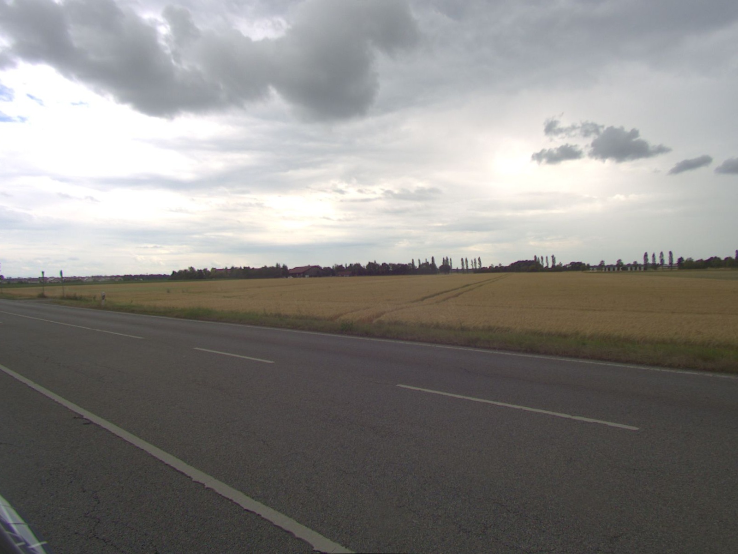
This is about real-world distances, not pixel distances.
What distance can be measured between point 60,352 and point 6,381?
3.31 meters

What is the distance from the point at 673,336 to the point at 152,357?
39.7 feet

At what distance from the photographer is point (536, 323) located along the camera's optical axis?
14459 mm

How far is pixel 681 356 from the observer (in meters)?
8.21

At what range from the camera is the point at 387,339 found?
12.0 m

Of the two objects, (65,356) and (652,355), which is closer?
(652,355)

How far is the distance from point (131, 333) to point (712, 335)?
51.7ft

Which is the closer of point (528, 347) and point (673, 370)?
point (673, 370)

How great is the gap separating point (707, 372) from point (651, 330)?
518 cm

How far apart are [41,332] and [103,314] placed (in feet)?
31.5

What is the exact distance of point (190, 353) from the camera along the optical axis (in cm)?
983

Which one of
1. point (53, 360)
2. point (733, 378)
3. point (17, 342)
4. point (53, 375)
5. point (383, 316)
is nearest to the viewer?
point (733, 378)

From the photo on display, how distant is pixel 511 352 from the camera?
972cm

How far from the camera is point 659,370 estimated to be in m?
7.67

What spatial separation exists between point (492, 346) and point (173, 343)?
7.84m

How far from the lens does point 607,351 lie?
8.88 meters

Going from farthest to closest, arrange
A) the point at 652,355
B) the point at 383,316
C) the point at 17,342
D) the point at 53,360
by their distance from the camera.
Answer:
the point at 383,316 → the point at 17,342 → the point at 53,360 → the point at 652,355

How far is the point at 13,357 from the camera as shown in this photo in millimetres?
9537

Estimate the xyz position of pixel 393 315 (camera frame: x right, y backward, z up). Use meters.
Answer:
(1.01, -19.38, -1.55)

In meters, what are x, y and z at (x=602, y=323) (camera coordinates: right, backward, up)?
(7.13, -14.12, -1.38)

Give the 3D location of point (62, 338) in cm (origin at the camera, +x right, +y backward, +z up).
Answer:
(-869, -1299, -170)

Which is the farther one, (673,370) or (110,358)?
(110,358)

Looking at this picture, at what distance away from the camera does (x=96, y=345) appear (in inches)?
449
